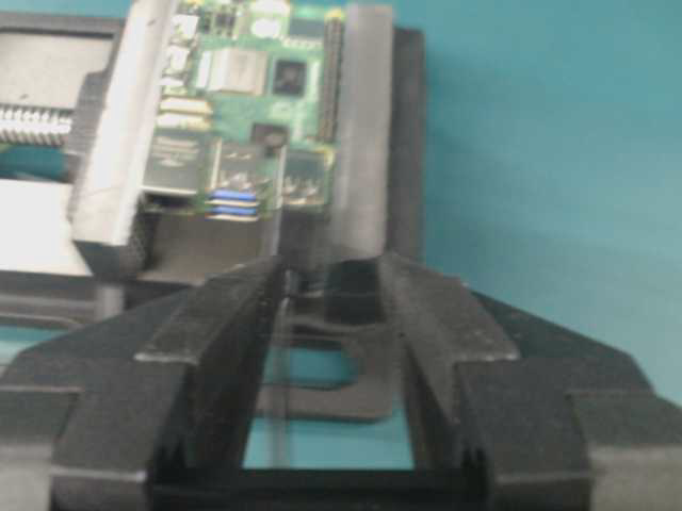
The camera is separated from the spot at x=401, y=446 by 24 centimeters.
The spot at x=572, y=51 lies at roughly 33 centimeters from the camera.
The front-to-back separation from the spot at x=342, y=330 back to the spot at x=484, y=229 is 4 centimeters.
